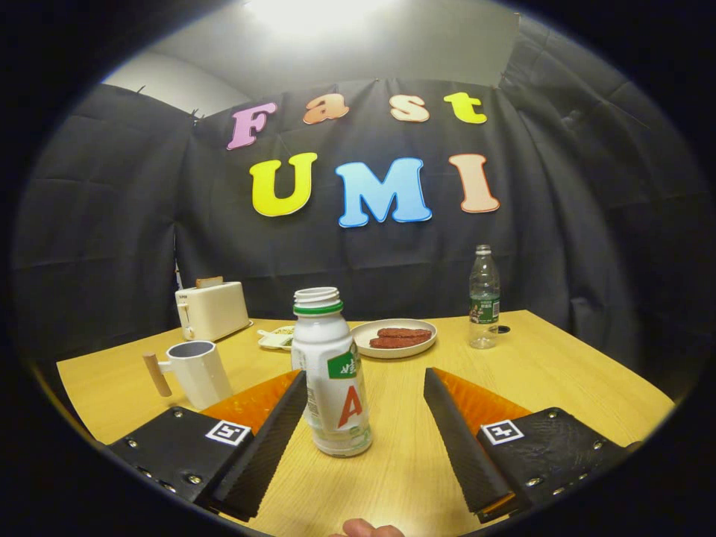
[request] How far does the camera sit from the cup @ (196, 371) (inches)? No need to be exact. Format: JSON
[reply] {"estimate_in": 9}
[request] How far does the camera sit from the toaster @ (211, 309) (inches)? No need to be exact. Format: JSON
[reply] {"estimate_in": 22}
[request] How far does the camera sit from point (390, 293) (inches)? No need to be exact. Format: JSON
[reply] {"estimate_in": 32}
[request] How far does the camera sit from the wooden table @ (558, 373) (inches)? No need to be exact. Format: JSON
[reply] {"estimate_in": 10}
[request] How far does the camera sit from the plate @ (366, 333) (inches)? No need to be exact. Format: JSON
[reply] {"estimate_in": 22}
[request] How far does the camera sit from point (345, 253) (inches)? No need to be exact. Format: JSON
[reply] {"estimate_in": 33}
